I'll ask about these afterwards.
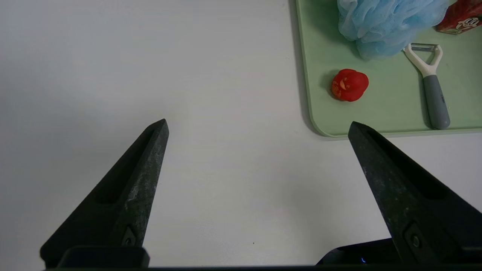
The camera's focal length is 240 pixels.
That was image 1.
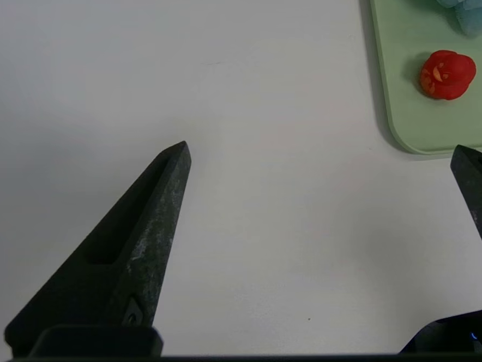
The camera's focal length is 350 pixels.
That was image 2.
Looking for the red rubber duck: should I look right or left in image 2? Right
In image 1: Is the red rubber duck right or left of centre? Right
